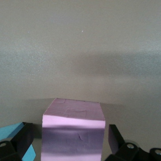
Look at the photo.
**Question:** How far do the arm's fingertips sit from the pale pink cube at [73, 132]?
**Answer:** Roughly 0.034 m

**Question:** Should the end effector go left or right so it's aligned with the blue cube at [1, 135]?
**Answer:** Left

